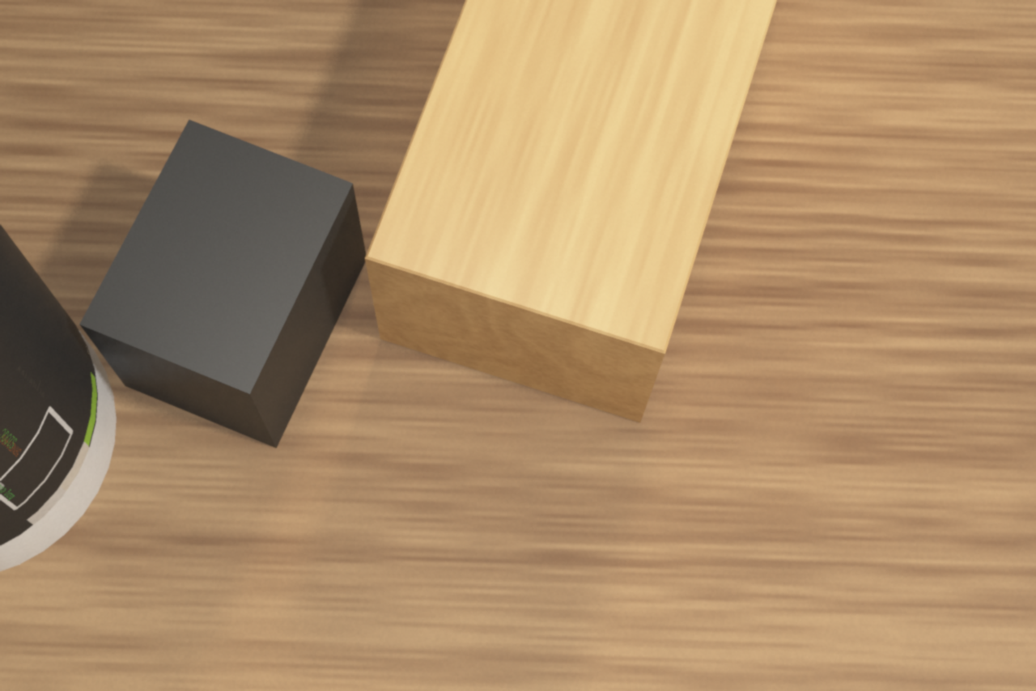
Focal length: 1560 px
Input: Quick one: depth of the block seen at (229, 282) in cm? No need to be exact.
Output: 26 centimeters
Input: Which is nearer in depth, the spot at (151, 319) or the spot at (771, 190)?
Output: the spot at (151, 319)
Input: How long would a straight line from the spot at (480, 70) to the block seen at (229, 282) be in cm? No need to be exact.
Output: 6 centimeters
